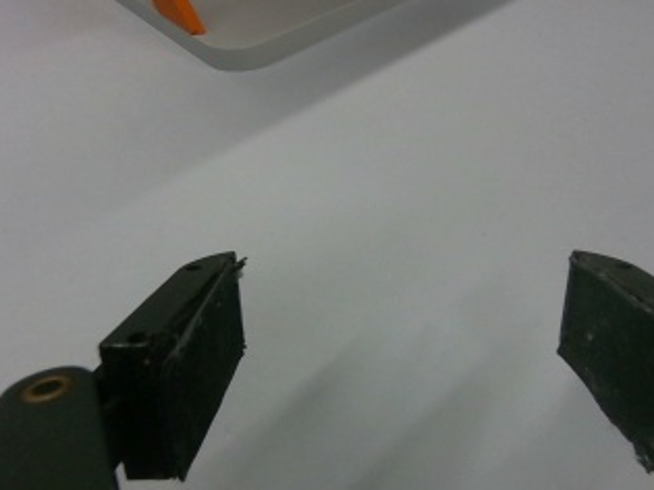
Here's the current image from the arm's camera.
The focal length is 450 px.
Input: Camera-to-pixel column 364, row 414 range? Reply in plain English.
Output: 0.122 meters from the camera.
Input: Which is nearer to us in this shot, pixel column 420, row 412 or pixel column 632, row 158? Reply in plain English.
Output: The closer one is pixel column 420, row 412.
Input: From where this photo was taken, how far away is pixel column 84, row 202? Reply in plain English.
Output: Around 0.182 meters.
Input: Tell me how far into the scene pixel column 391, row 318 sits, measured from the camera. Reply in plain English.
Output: Maybe 0.139 meters.
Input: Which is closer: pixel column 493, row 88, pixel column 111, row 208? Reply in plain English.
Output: Should be pixel column 111, row 208.
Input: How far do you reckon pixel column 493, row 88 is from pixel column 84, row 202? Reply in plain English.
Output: They're about 0.186 meters apart.
